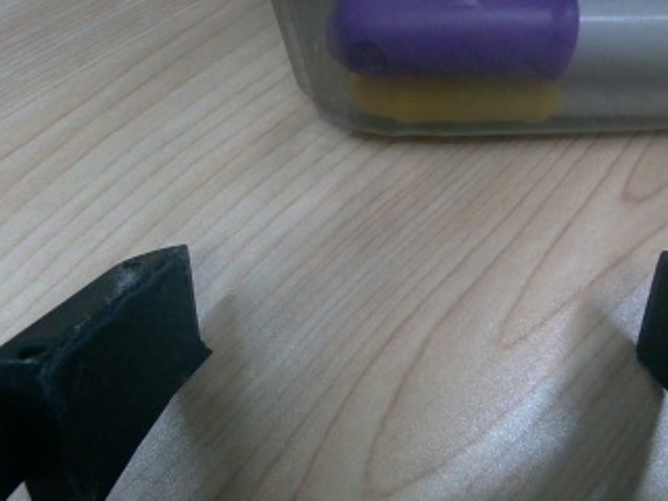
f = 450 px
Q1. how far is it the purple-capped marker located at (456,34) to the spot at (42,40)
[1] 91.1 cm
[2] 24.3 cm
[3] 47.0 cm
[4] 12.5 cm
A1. 4

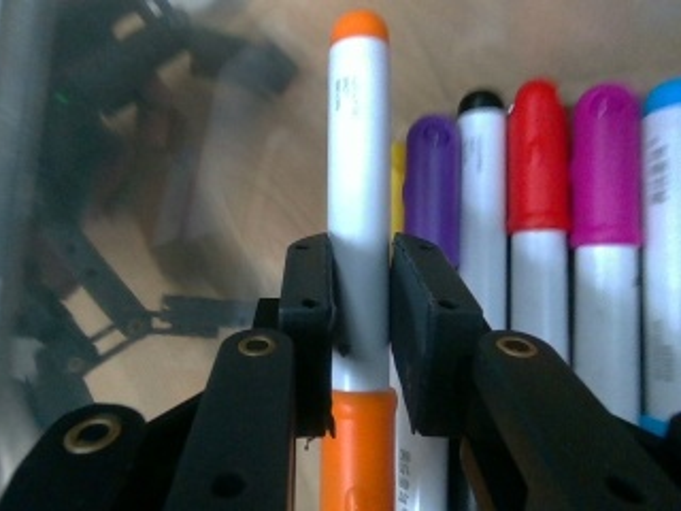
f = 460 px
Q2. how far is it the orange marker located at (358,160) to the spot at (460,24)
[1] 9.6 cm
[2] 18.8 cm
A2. 1

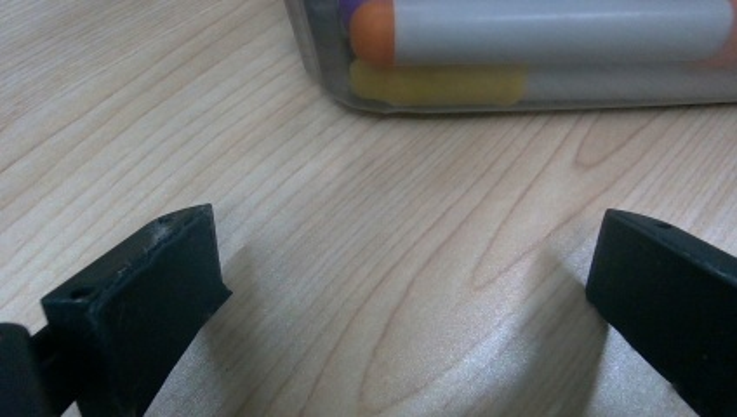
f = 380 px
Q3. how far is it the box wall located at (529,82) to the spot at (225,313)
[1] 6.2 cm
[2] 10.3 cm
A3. 2

